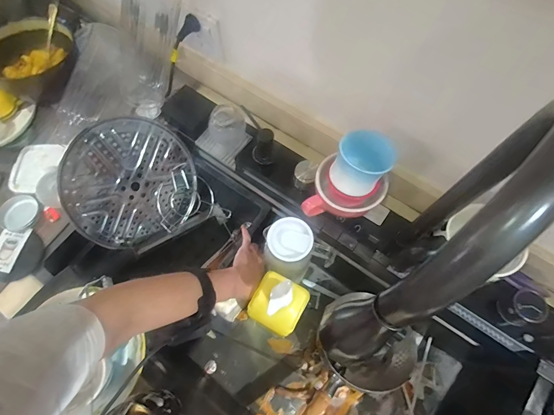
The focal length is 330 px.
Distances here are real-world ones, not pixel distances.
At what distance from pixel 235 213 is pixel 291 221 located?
21.3 cm

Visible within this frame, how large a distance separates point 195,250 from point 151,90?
33.6 centimetres

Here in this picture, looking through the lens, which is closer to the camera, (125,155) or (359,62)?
(359,62)

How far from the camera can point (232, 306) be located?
1.891 feet

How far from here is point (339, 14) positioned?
1.637 ft

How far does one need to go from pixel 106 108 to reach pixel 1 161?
0.21m

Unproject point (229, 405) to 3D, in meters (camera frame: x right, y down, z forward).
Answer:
(-0.093, 0.385, 0.602)

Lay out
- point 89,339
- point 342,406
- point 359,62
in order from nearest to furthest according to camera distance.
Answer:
point 89,339 < point 359,62 < point 342,406

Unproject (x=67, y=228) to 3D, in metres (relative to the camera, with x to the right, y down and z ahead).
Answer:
(-0.365, 0.037, 0.547)

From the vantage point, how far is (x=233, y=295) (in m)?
0.46

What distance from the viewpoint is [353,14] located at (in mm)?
499

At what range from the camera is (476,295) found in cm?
50.5

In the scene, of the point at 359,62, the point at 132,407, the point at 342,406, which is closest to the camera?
the point at 132,407

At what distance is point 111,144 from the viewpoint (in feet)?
1.85

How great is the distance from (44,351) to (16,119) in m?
0.57

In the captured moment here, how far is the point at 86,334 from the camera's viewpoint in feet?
0.80

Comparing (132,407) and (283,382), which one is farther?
(283,382)

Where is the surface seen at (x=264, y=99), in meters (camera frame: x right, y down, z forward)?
(-0.025, -0.200, 0.623)

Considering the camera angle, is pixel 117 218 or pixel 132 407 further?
pixel 117 218

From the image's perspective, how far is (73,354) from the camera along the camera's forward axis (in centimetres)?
22.8

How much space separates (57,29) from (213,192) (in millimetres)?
425

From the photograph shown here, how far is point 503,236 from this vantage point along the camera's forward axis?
163 mm

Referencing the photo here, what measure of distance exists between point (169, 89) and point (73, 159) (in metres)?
0.22
